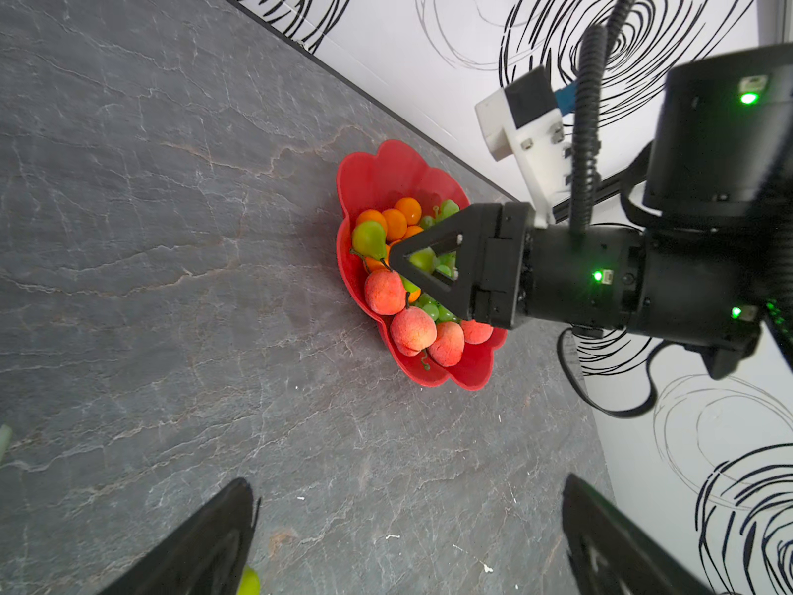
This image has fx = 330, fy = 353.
Query: how far do I still have to push forward to be even with the glossy red flower-shaped fruit bowl at (377, 178)
Answer in cm. Number only.
Result: 29.8
Query: I need to center on the glossy red flower-shaped fruit bowl at (377, 178). Shift left or right?
Result: left
Query: remaining gripper advance to the peach at (447, 348) (cm)? Number only.
Result: 21.5
Query: Which direction, left or right, aligns the end effector with the peach at (447, 348)?
Result: right
